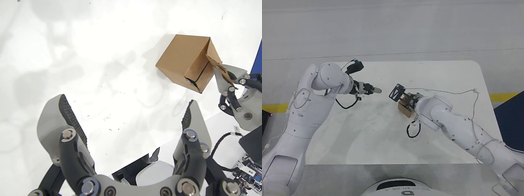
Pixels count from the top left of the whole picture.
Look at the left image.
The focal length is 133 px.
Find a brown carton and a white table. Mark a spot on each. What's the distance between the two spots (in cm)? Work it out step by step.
Brown carton: at (184, 63), depth ≈ 23.6 cm
White table: at (76, 21), depth ≈ 18.3 cm
Offset in the image plane ≈ 17.7 cm
Depth offset = 23.6 - 18.3 = 5.3 cm
Total distance = sqrt(offset in the image plane^2 + depth offset^2) = sqrt(17.7^2 + 5.3^2) = 18.5 cm
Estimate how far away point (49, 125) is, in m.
0.08
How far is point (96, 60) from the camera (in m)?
0.22
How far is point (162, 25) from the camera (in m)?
0.25
